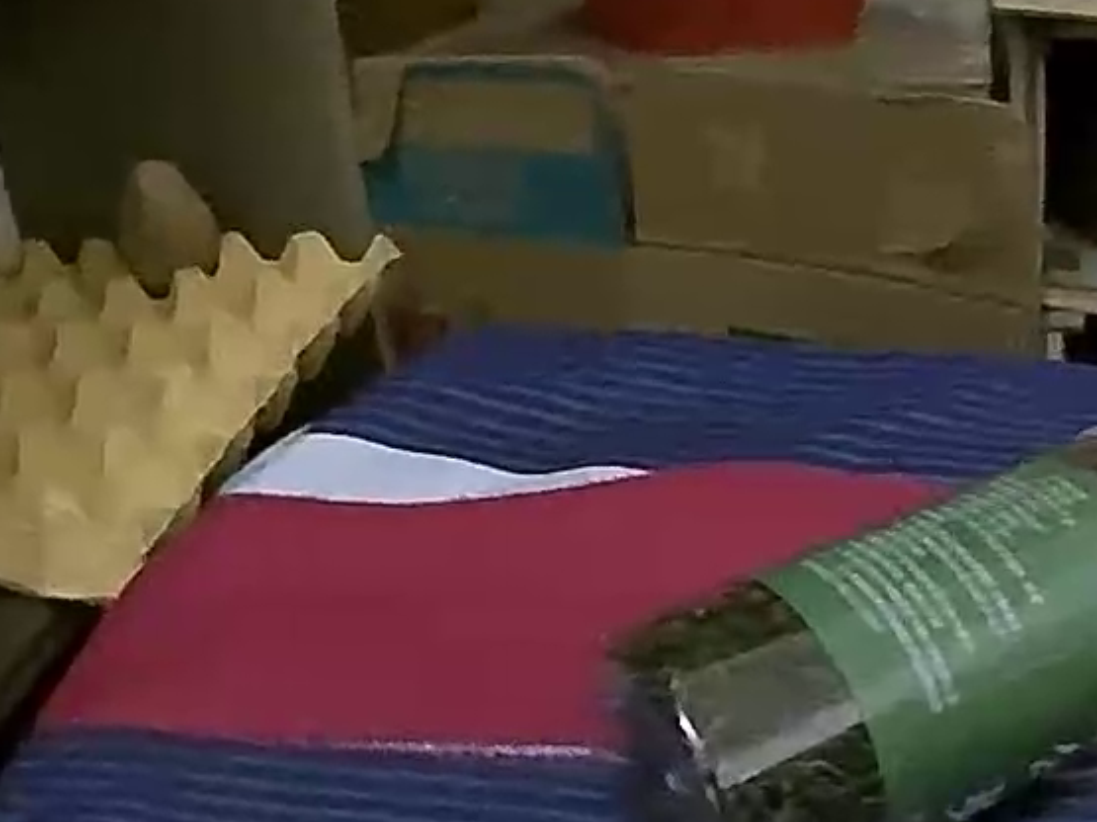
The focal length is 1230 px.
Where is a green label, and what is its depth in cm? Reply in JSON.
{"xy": [1003, 625], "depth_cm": 20.1}
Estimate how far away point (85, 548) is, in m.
0.445
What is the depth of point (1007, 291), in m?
0.557
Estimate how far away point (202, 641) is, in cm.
28.0
